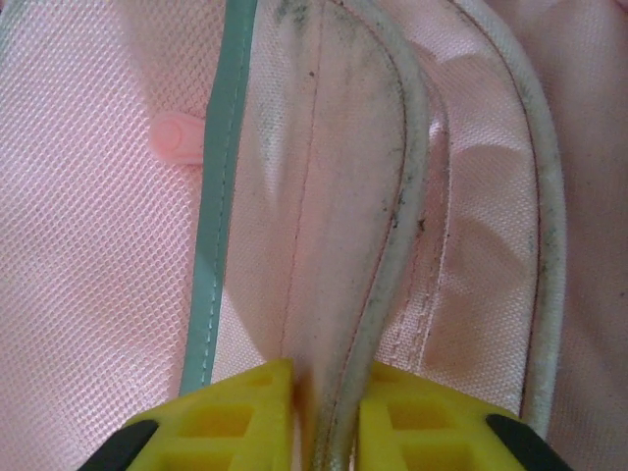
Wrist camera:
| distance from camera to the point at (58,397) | 11.5 cm |
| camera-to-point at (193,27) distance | 11.2 cm |
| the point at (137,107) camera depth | 11.3 cm |
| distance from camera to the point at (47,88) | 11.2 cm |
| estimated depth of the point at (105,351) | 11.4 cm |
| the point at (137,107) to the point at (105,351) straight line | 7.3 cm |
